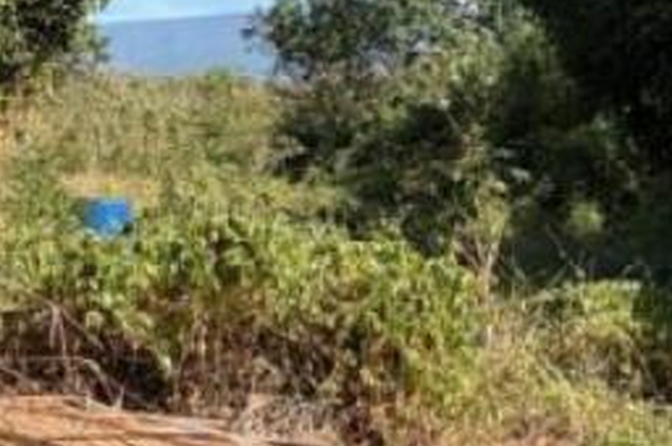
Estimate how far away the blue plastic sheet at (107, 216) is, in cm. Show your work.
Endpoints: (79, 216), (136, 216)
Actual size ≈ 28.5 cm
Apparent size = 136 - 79 = 57 px
Focal length ≈ 1500 px
Depth = focal length · actual size / apparent size = 1500 · 28.5 / 57 = 750.0 cm
